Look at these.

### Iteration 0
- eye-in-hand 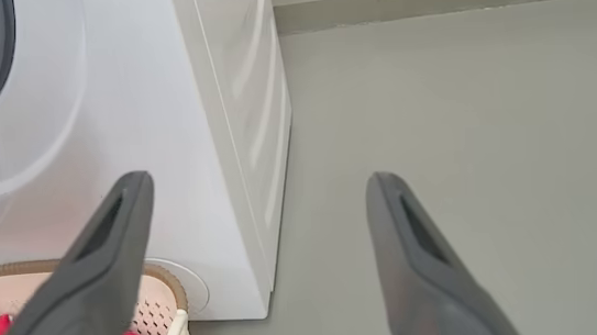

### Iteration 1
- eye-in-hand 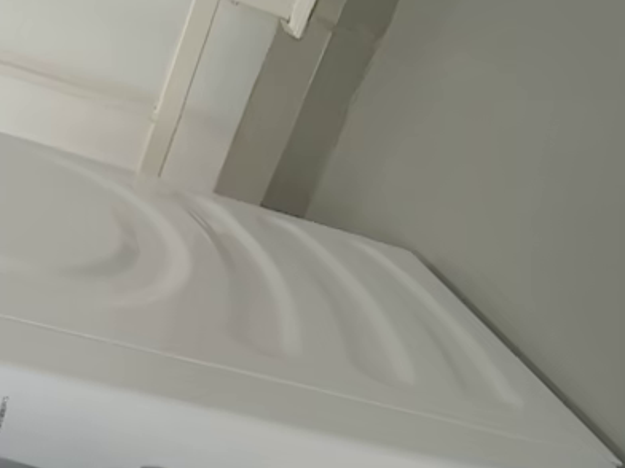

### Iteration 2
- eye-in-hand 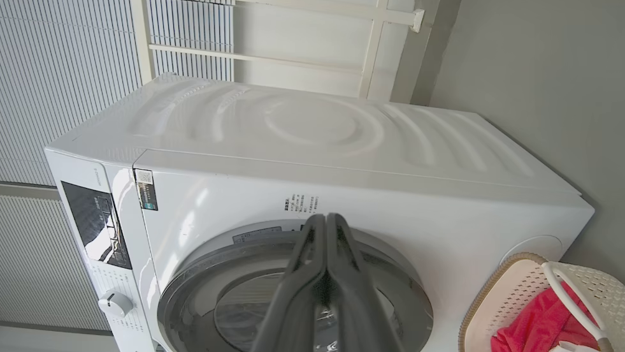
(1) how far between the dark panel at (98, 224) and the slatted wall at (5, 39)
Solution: About 48.3 inches
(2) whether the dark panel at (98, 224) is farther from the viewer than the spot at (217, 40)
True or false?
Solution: False
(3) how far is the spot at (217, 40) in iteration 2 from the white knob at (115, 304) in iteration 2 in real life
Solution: About 41.0 inches
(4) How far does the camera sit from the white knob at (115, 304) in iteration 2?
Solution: About 21.8 inches
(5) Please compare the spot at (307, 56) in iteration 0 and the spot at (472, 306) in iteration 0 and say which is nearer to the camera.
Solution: The spot at (472, 306) in iteration 0
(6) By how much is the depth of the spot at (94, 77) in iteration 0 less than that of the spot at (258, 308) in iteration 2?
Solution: 6.8 inches
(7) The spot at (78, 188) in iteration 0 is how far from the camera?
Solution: About 19.6 inches
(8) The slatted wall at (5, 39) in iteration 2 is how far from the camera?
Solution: About 46.5 inches
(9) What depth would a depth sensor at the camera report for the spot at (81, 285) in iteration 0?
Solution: About 3.1 inches
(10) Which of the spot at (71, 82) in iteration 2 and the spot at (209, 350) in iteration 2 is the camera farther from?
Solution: The spot at (71, 82) in iteration 2
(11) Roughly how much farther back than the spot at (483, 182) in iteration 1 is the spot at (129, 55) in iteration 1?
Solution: About 17.3 inches
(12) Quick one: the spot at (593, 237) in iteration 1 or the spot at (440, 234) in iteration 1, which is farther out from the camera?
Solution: The spot at (440, 234) in iteration 1
